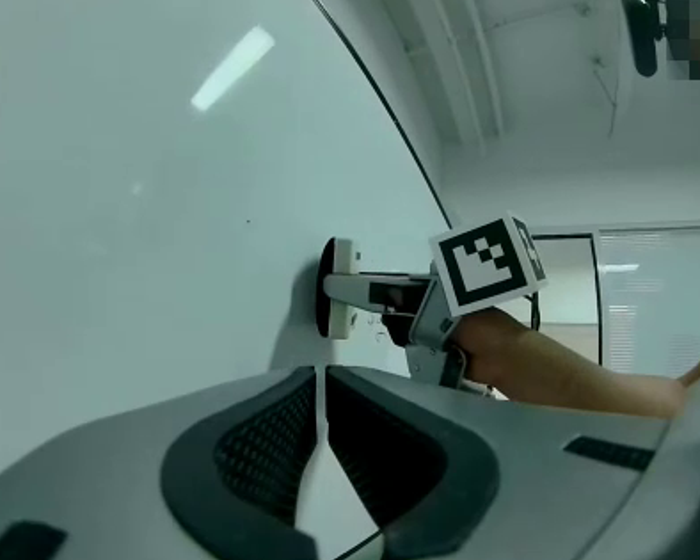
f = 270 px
How far back from the lens is the point at (123,265)? Round it.
Answer:
Somewhere near 0.15m.
Pick the nearer of the point at (416,82) and the point at (304,25).
Answer:
That's the point at (304,25).
Which has the larger distance to the camera, the point at (402,141) or the eraser at pixel (340,258)?
Answer:
The point at (402,141), it's more distant.
What is the range offset of the point at (533,104) behind the point at (187,333)? Round it.
Answer:
The point at (533,104) sits 1.63m further back.
Please report the distance between the lens and the point at (317,480). Round it.
Answer:
Roughly 0.34m from the viewpoint.
